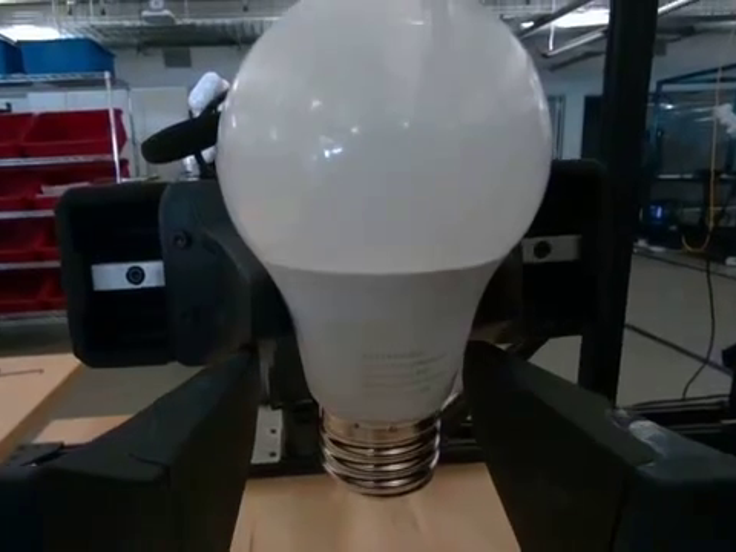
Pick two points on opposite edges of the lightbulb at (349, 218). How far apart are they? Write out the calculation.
Real size ≈ 5.1 cm
Opposite edges: (219, 166), (490, 275)
Apparent size = √((490 - 219)² + (275 - 166)²) = 292 px
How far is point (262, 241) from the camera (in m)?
0.09
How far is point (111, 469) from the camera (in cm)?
5.7
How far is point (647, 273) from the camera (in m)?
4.50
